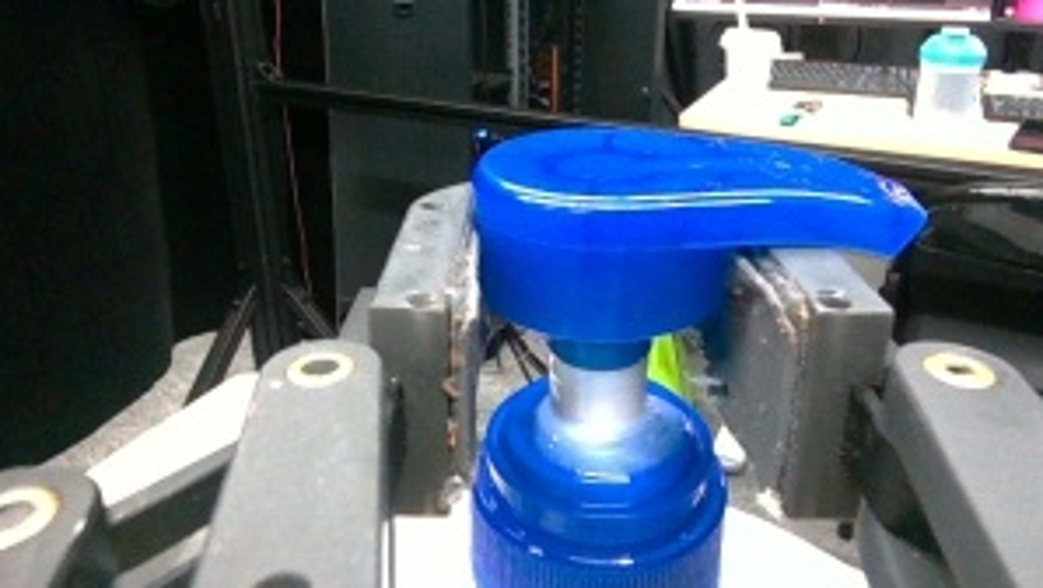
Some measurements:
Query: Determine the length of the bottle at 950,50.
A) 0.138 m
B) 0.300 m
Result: A)
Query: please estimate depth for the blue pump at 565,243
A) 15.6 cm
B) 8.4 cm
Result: B)
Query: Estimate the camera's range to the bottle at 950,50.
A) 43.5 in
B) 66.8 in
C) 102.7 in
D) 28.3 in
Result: A)
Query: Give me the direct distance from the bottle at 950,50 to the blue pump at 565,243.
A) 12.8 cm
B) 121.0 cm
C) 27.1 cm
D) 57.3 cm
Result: B)
